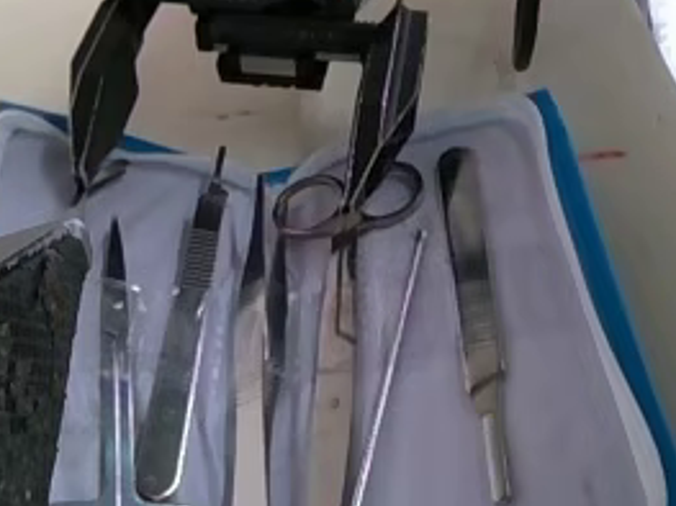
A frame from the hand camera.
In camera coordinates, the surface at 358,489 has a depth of 23.4 cm.
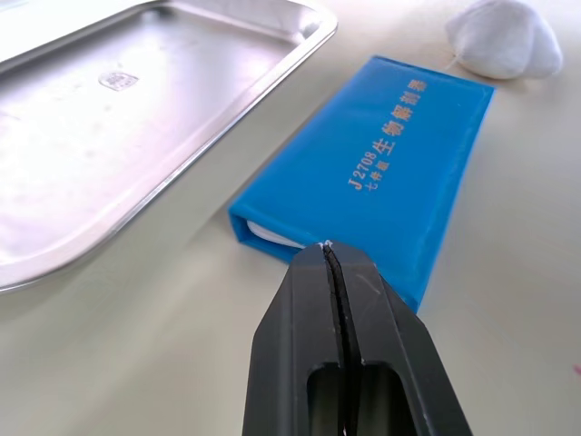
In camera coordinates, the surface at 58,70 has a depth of 26.5 cm.
